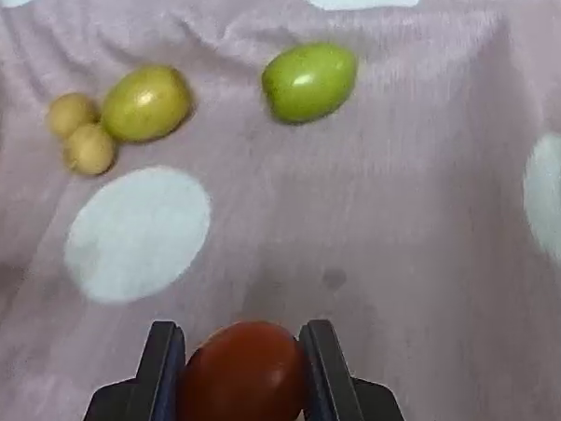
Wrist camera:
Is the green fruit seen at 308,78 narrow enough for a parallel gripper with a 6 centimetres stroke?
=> Yes.
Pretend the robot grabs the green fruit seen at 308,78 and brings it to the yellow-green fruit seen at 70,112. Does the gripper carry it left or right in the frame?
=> Left.
